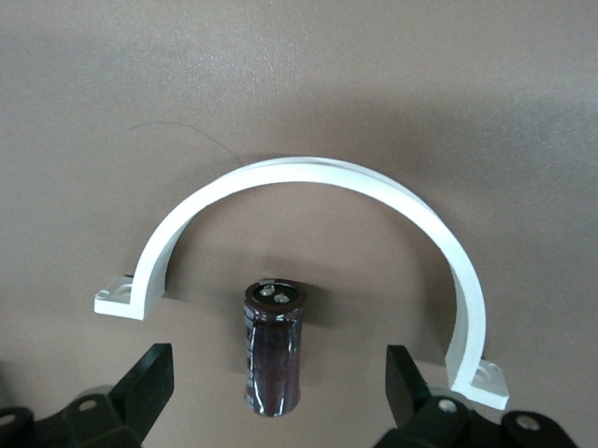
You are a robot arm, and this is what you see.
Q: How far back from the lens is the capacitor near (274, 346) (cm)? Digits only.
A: 16.4
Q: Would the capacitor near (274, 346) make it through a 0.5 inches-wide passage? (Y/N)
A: N
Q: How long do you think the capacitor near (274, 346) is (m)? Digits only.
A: 0.067
